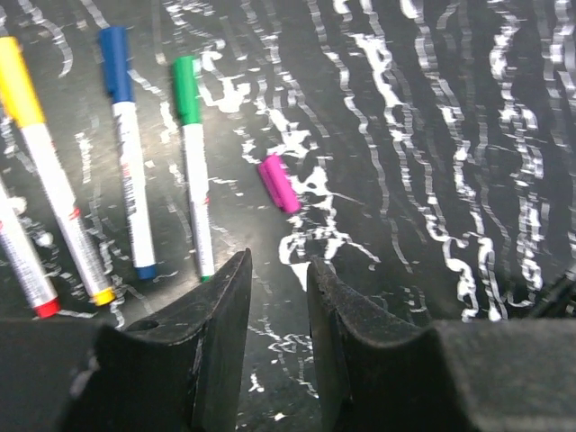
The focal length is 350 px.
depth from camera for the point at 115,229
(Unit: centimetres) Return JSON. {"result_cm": 20.2}
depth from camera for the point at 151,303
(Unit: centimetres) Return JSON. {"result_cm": 21.3}
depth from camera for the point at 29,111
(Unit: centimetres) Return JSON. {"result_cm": 17.3}
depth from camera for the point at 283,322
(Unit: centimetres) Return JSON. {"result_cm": 25.5}
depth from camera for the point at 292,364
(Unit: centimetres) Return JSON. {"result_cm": 25.9}
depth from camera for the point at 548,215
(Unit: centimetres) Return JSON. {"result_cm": 40.0}
